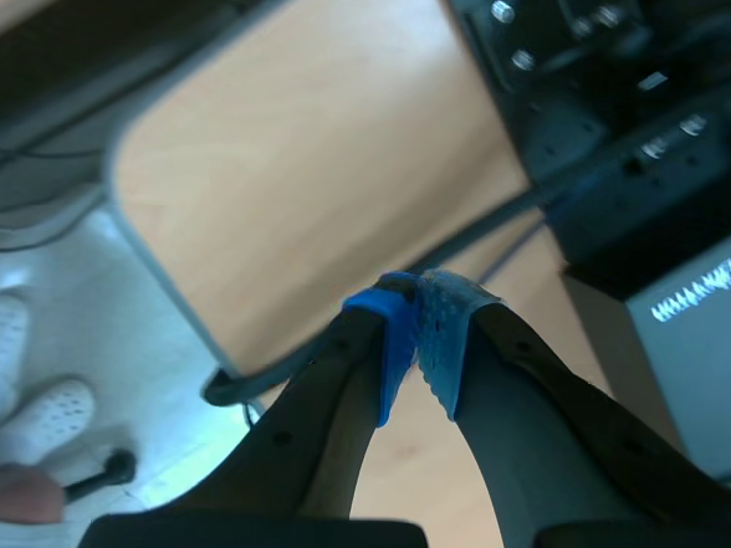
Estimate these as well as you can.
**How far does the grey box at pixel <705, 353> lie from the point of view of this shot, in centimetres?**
Maybe 29.2 centimetres.

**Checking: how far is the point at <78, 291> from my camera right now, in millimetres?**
It's about 1039 millimetres away.

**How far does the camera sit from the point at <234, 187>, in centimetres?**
Around 30.6 centimetres.

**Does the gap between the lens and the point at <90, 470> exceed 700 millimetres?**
yes

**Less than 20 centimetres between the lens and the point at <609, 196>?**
no

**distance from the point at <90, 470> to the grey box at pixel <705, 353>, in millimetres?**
About 1254 millimetres apart.

